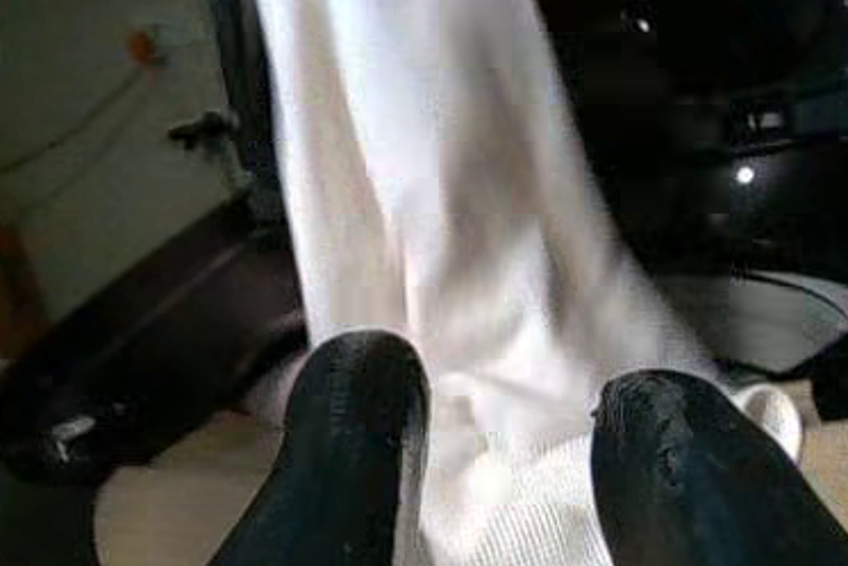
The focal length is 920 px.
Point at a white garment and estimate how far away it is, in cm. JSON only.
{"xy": [439, 232], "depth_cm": 36.5}
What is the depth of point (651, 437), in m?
0.09
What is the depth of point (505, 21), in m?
0.36
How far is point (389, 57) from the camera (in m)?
0.36
